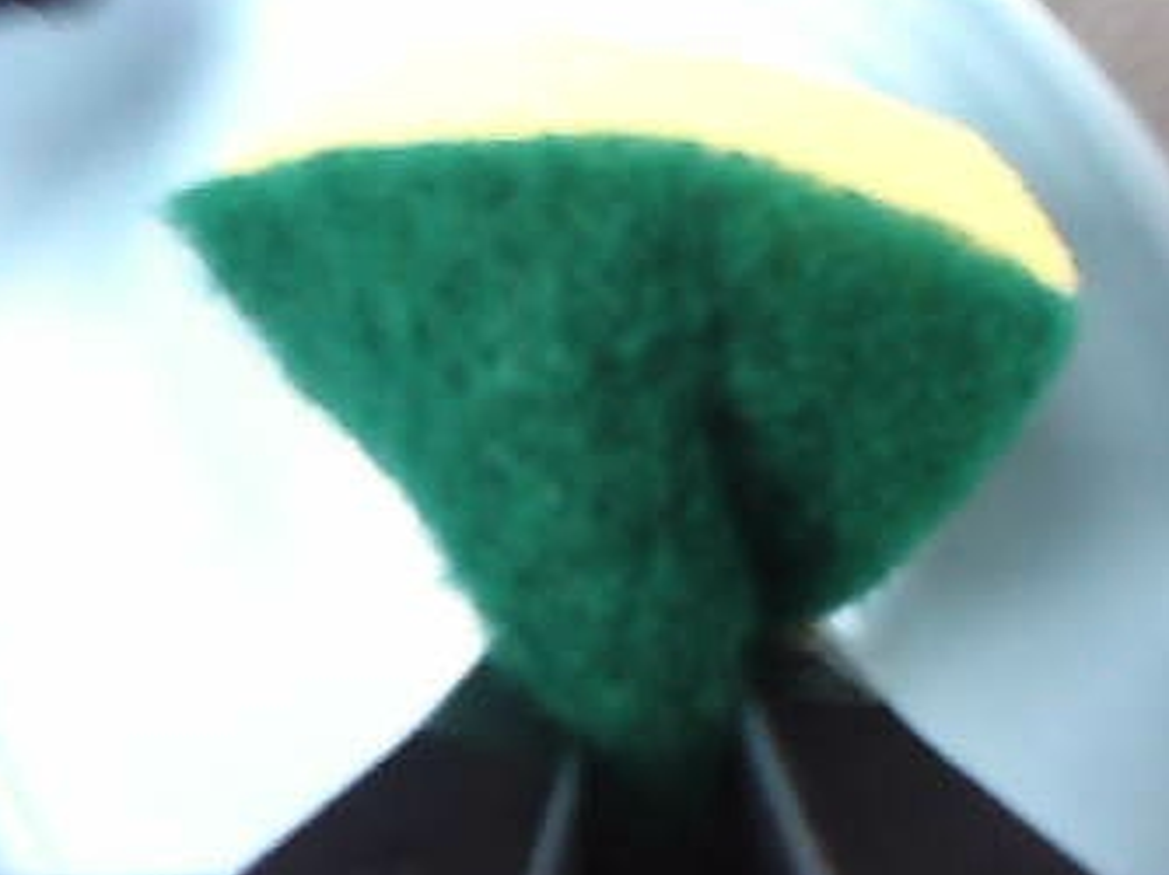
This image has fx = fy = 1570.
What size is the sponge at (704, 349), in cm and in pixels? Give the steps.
True size ≈ 4.8 cm
Edge pixels: (484, 51), (876, 580)
Size in pixels = √((876 - 484)² + (580 - 51)²) = 658 px
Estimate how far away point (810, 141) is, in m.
0.107
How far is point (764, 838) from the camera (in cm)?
9.0
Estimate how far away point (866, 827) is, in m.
0.086
